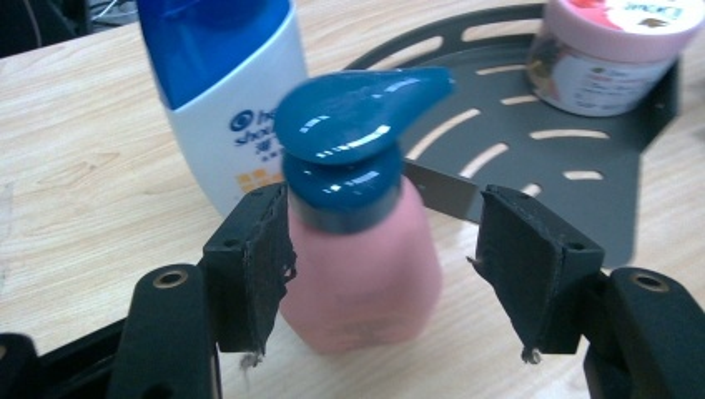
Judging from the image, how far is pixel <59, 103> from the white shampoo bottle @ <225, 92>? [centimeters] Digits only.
31.0
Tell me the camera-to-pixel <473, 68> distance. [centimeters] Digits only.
31.6
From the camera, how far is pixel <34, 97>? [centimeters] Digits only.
33.3
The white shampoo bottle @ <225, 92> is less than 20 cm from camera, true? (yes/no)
yes
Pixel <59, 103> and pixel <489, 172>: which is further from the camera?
pixel <59, 103>
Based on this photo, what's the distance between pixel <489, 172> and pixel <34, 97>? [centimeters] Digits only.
40.8
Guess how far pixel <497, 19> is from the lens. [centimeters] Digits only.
30.5
